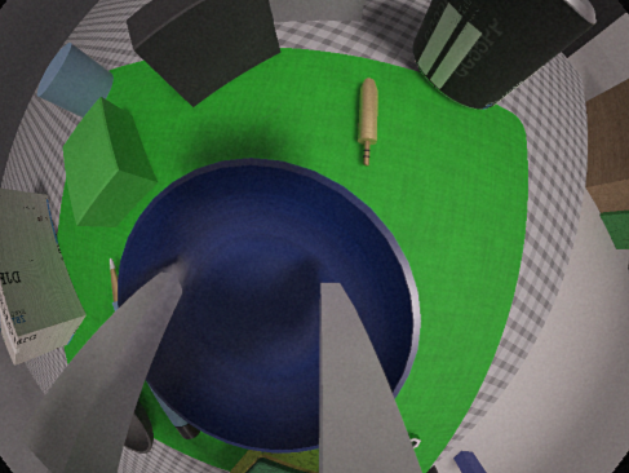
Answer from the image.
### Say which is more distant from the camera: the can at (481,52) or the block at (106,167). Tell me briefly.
It would be the block.

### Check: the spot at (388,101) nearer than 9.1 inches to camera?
Yes.

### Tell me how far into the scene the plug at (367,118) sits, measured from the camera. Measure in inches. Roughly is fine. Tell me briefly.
Estimated at 4 inches.

